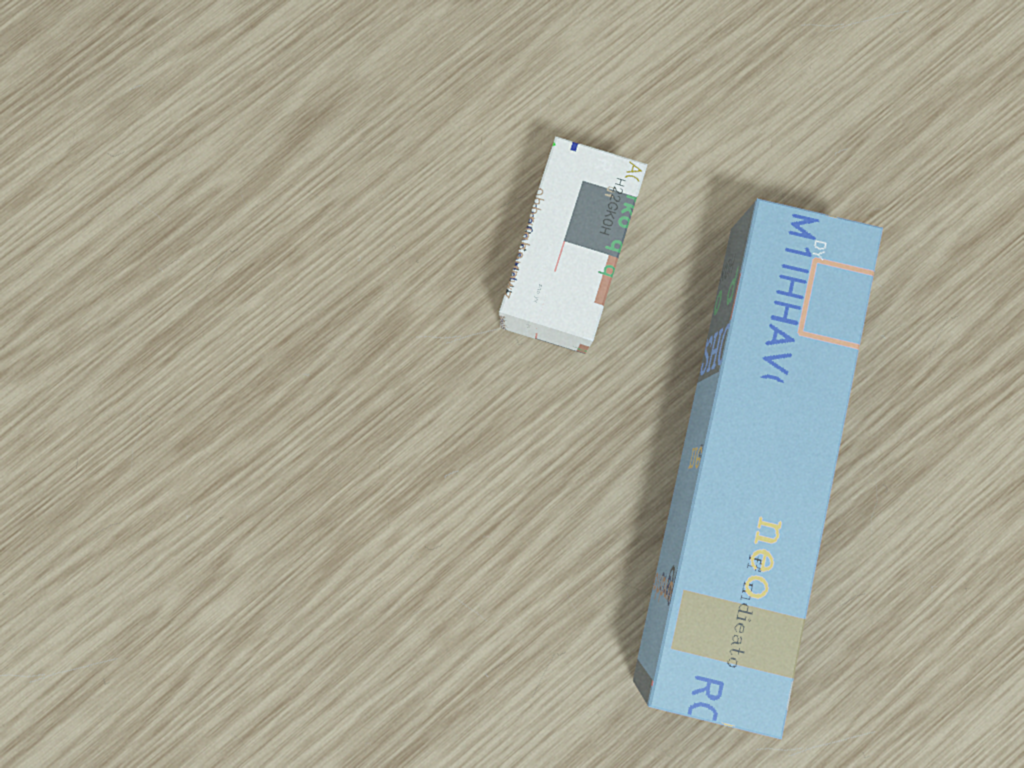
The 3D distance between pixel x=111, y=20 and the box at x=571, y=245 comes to 20.9 cm.
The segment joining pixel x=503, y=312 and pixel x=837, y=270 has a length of 11.5 cm.
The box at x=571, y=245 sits 30.7 cm from the camera.
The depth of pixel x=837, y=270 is 30.2 cm.
